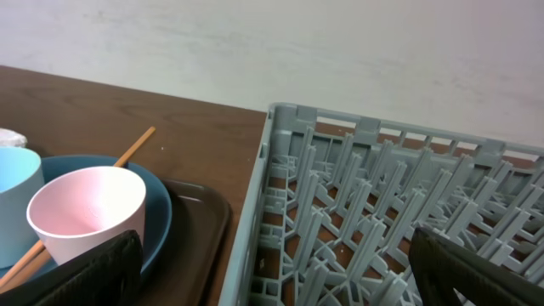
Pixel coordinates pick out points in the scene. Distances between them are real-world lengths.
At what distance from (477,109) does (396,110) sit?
0.150m

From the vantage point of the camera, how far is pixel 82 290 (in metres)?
0.067

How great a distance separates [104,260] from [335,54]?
0.519m

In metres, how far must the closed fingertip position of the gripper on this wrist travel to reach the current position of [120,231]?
0.158

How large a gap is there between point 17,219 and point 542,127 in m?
0.800

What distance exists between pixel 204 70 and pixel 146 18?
14.4 centimetres

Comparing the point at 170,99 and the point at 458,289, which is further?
the point at 170,99

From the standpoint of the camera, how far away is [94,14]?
54.1 centimetres

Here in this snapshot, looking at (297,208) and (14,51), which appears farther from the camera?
(14,51)

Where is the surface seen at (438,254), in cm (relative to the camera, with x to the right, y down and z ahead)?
(4.9, 3.0, 8.0)

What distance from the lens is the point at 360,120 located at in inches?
13.11

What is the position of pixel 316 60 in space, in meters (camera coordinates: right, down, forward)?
(0.090, -0.174, 0.527)

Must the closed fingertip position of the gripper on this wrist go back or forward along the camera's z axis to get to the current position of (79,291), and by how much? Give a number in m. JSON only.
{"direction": "back", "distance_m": 0.029}

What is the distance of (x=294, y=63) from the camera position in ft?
1.756

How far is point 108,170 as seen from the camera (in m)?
0.239

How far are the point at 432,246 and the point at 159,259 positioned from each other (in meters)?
0.253

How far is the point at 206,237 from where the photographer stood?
298mm

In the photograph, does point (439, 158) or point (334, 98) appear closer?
point (439, 158)

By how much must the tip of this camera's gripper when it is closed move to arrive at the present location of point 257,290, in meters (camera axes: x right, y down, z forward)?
(-0.011, 0.085, 0.144)

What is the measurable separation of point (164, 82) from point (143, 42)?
88 mm

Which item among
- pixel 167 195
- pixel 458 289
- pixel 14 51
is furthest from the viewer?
pixel 14 51

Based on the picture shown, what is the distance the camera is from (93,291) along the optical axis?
71mm

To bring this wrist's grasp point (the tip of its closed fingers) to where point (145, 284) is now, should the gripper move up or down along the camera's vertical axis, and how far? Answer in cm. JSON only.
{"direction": "down", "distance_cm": 8.4}

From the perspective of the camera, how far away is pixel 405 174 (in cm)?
35.7

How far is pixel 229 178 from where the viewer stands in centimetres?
38.9

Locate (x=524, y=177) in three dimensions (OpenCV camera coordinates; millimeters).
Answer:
(331, 33, 354)

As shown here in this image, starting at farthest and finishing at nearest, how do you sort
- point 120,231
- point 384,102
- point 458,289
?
point 384,102, point 120,231, point 458,289
